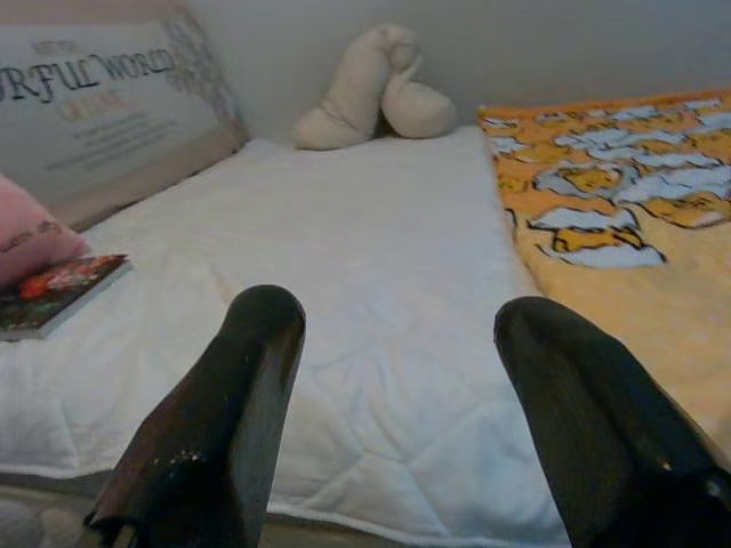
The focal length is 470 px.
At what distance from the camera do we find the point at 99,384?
0.47m

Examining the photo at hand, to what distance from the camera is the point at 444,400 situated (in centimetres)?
39.0

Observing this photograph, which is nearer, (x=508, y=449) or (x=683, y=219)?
(x=508, y=449)

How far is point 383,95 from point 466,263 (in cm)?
84.3

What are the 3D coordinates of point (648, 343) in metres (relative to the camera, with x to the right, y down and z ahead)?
(0.227, 0.056, 0.376)

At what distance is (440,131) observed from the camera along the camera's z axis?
123.8 cm

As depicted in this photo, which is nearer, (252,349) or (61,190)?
(252,349)

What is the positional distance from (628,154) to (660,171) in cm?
11.7

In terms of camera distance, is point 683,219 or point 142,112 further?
point 142,112

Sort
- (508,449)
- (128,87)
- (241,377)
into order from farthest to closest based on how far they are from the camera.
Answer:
(128,87)
(508,449)
(241,377)

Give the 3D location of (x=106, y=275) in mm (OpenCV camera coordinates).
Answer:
(-372, 1, 654)

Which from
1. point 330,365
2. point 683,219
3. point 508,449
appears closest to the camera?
point 508,449

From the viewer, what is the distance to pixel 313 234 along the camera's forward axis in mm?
730

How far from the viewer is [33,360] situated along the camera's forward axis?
510mm

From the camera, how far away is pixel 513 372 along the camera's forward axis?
0.10 metres

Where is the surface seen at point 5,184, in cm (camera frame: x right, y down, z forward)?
(-55.0, -13.7, 69.6)

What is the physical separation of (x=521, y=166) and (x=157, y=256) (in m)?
0.66

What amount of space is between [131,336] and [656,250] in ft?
1.96

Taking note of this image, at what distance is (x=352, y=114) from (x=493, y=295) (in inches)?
35.81

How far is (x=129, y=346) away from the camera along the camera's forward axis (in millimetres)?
509

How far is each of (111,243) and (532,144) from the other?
34.07 inches

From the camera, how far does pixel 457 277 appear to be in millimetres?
548

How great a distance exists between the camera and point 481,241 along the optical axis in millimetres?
626
